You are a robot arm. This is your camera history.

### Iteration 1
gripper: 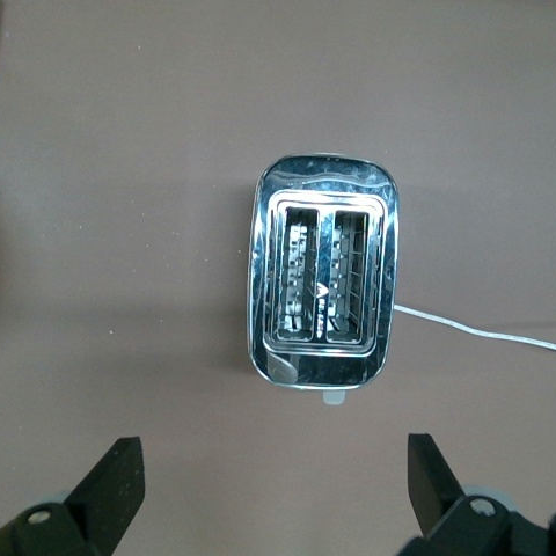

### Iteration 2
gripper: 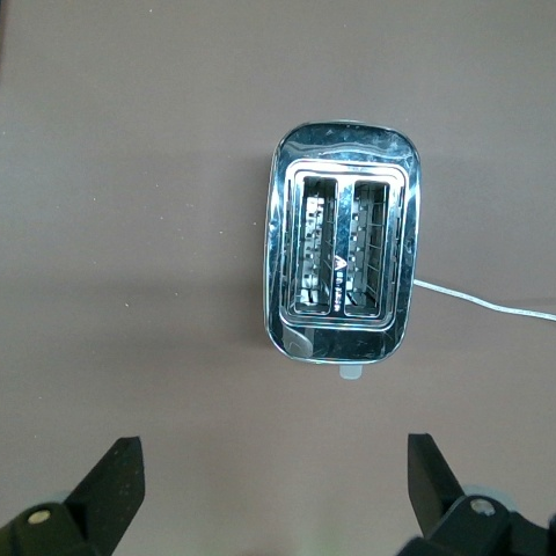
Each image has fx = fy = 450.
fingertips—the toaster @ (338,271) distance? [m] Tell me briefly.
Distance from the fingertips to the toaster @ (338,271): 0.315 metres.

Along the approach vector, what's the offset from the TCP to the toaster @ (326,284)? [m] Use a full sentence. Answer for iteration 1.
The approach-axis offset between the TCP and the toaster @ (326,284) is 0.316 metres.

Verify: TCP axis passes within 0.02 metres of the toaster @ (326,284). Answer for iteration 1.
nope

